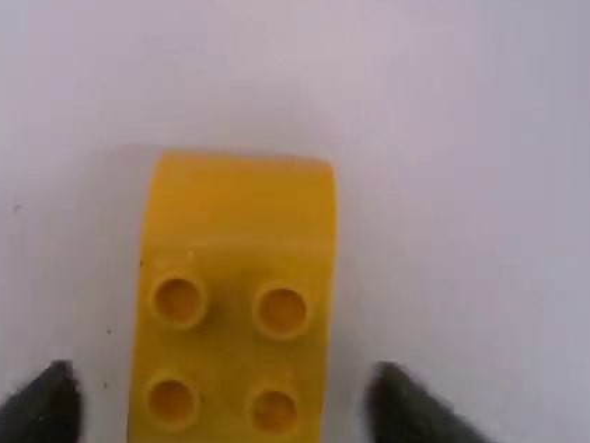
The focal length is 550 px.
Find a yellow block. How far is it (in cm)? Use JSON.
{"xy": [237, 255], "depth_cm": 8.4}
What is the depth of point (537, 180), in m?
0.104
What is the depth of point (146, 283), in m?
0.086
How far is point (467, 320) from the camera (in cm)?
10.6
